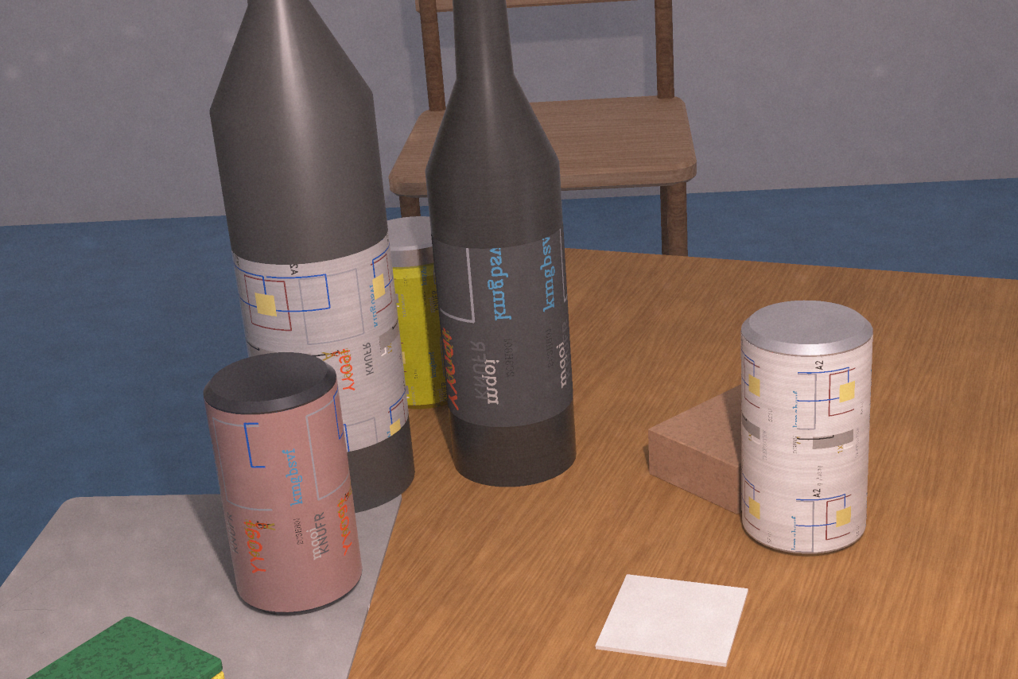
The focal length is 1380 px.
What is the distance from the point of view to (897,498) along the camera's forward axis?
773 mm

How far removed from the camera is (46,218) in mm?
3428

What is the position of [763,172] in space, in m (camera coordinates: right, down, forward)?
(0.601, -0.394, 3.258)

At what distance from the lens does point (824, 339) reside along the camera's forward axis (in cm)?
68.2

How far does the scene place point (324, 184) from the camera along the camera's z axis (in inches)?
28.41

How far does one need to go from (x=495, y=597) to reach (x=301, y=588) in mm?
99

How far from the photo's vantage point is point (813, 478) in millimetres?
703

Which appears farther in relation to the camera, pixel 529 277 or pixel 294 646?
pixel 529 277

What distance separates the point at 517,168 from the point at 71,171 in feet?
9.373

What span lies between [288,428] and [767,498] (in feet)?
0.823

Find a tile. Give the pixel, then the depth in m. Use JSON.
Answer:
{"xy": [674, 620], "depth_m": 0.678}

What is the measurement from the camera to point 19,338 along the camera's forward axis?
2.738 metres

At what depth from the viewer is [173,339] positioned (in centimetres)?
267.6

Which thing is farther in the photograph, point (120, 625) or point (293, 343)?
point (293, 343)

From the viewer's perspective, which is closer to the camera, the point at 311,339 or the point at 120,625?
the point at 120,625

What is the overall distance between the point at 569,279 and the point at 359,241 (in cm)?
40.3

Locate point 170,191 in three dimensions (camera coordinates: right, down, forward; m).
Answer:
(-0.829, -0.363, 3.377)

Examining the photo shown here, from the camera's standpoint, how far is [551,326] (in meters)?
0.789
